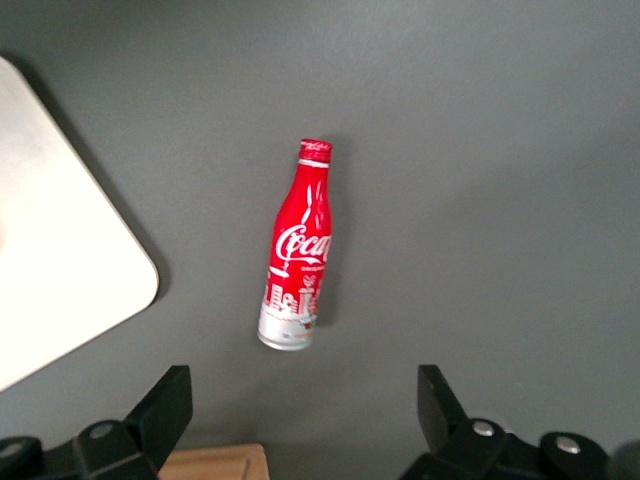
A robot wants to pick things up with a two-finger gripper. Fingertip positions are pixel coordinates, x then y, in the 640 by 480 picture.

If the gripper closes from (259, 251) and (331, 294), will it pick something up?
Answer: Yes

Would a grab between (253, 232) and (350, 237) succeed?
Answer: Yes

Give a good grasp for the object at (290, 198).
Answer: [[261, 237], [339, 250]]

